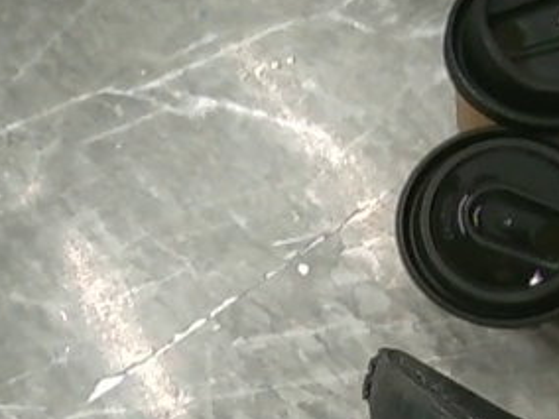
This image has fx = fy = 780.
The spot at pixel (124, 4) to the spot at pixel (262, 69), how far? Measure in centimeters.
10.7 centimeters.
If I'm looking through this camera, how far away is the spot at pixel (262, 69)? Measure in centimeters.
48.6 centimeters.
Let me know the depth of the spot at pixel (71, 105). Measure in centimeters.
50.4 centimeters.
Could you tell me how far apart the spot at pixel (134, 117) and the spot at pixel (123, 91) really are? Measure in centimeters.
2.0 centimeters.
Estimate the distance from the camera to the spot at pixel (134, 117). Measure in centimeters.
49.5 centimeters.
